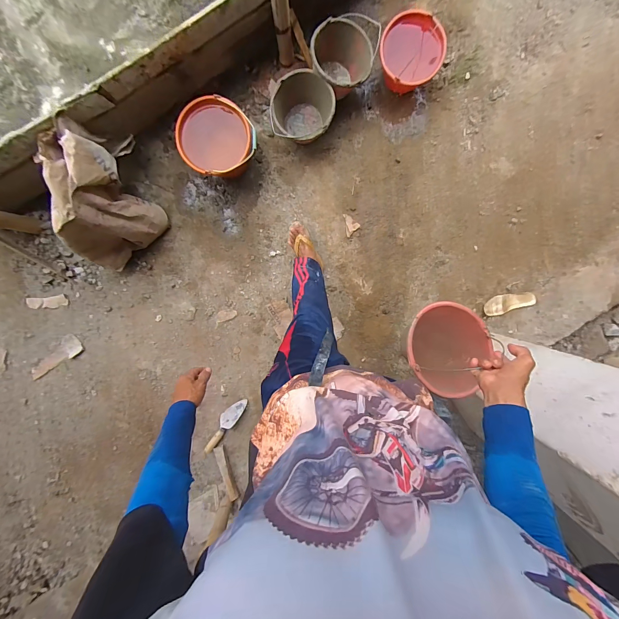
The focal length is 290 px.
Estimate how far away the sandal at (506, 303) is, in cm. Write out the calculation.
Endpoints: (483, 309), (535, 296)
Real span ≈ 24.2 cm
Apparent span = √((535 - 483)² + (309 - 296)²) = 54 px
Depth = focal length × real span / apparent span = 290 × 24.2 / 54 = 130.0 cm
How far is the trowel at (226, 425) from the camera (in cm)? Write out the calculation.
Endpoints: (246, 399), (204, 451)
Real span ≈ 31.9 cm
Apparent span = √((246 - 204)² + (451 - 399)²) = 67 px
Depth = focal length × real span / apparent span = 290 × 31.9 / 67 = 138.1 cm
